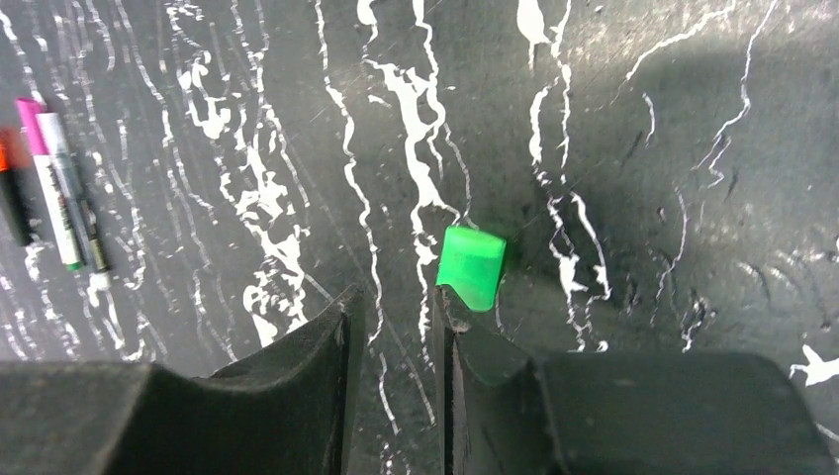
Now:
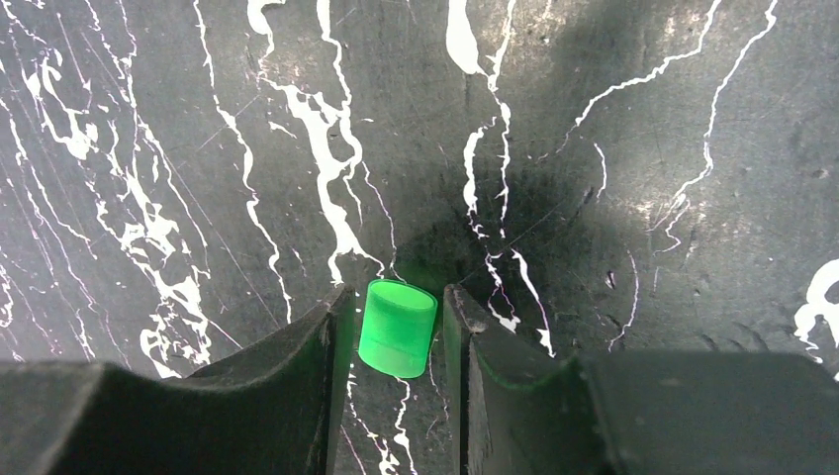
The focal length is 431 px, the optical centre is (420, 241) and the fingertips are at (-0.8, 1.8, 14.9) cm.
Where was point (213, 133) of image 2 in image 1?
[322, 108]
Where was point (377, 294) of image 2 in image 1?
[452, 240]
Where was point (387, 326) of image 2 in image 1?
[461, 263]
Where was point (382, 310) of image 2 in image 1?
[456, 252]
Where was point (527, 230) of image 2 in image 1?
[585, 174]
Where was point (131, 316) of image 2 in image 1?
[238, 274]
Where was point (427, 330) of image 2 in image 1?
[496, 267]
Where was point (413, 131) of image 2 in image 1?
[488, 94]
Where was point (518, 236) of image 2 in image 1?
[577, 180]
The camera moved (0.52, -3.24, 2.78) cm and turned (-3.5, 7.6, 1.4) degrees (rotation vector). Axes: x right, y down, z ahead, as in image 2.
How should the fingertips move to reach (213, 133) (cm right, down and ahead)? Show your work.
Same point in image 1: (322, 108)
Lens distortion: small
Corrected for the turn = (322, 108) rotated by (3.5, -7.6, -1.4) degrees = (253, 76)
Parallax in y = 76 - 133 = -57 px
Pixels from centre = 76 - 241 = -165 px
Depth = (focal length * move down - pixels from centre * move ahead) / parallax = (431 * (-3.24) - (-165) * 2.78) / (-57) = (-1396.44 - (-458.7)) / (-57) = -937.74 / (-57) = 16.5 cm
Right of the camera = (x - centre x) * depth / focal length = (213 - 420) * 16.5 / 431 = -7.9 cm
Down from the camera = (y - centre y) * depth / focal length = (133 - 241) * 16.5 / 431 = -4.1 cm
From the fingertips = (right, down, depth) - fingertips = (-7.9, -4.1, 16.5) - (-0.8, 1.8, 14.9) = (-7.1, -5.9, 1.6) cm
Would closing now pinch that exact spot? no
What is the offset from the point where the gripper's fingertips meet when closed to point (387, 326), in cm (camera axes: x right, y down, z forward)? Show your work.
Same point in image 1: (461, 263)
Lens distortion: small
Corrected for the turn = (461, 263) rotated by (3.5, -7.6, -1.4) degrees = (404, 236)
Parallax in y = 236 - 326 = -90 px
Pixels from centre = 236 - 241 = -5 px
Depth = (focal length * move down - pixels from centre * move ahead) / parallax = (431 * (-3.24) - (-5) * 2.78) / (-90) = (-1396.44 - (-13.9)) / (-90) = -1382.54 / (-90) = 15.4 cm
Right of the camera = (x - centre x) * depth / focal length = (387 - 420) * 15.4 / 431 = -1.2 cm
Down from the camera = (y - centre y) * depth / focal length = (326 - 241) * 15.4 / 431 = 3.0 cm
From the fingertips = (right, down, depth) - fingertips = (-1.2, 3.0, 15.4) - (-0.8, 1.8, 14.9) = (-0.4, 1.2, 0.5) cm
Would closing now pinch that exact spot? maybe
